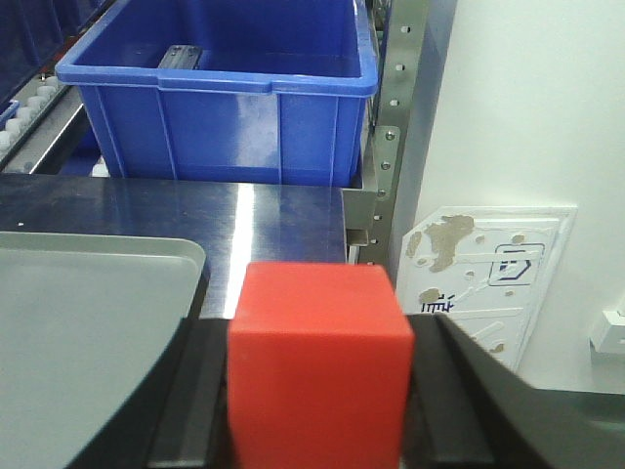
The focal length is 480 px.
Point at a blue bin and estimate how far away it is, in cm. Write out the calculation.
Position in the image: (226, 107)
Edges: (80, 93), (374, 93)
Apparent span = 374 − 80 = 294 px
Real span ≈ 32.6 cm
Depth = focal length × real span / apparent span = 480 × 32.6 / 294 = 53.2 cm
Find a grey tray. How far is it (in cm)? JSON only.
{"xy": [87, 332], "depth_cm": 39.9}
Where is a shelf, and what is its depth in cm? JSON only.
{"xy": [391, 148], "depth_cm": 74.0}
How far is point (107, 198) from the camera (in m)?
0.58
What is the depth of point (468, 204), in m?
0.90
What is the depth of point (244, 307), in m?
0.09
